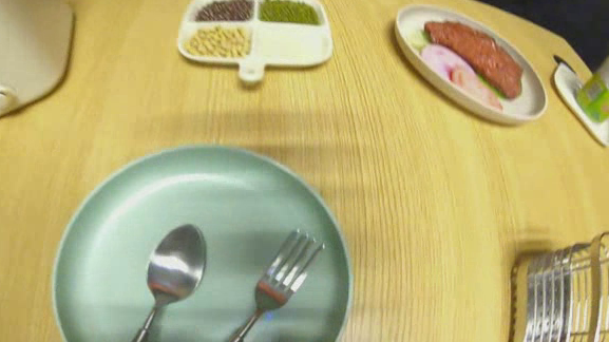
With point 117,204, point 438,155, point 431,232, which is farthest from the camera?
point 438,155

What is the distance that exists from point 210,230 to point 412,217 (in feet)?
0.54

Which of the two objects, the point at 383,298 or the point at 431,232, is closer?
the point at 383,298

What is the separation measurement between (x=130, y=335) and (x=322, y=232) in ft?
0.54

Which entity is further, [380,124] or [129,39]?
[129,39]

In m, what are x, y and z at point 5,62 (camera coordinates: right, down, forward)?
(-0.269, -0.142, 0.229)

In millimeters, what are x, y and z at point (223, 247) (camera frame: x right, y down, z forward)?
(-58, 64, 241)

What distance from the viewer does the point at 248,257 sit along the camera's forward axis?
0.785 feet

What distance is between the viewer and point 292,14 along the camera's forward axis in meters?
0.40

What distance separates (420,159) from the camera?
0.31 metres

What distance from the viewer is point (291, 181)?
0.816 feet

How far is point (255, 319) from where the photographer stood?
0.703 feet

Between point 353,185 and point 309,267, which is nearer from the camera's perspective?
point 309,267

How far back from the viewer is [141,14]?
1.312 ft

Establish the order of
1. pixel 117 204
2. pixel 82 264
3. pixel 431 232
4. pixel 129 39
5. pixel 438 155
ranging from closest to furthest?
1. pixel 82 264
2. pixel 117 204
3. pixel 431 232
4. pixel 438 155
5. pixel 129 39

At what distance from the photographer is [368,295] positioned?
0.25 metres

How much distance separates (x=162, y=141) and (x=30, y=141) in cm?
15.8

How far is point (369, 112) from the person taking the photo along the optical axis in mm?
333

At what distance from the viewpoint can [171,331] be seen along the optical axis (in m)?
0.20

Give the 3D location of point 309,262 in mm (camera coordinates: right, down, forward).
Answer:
(5, 73, 238)

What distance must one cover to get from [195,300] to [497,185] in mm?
303

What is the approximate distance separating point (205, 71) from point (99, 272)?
252 mm

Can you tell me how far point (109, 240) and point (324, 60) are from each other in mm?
281
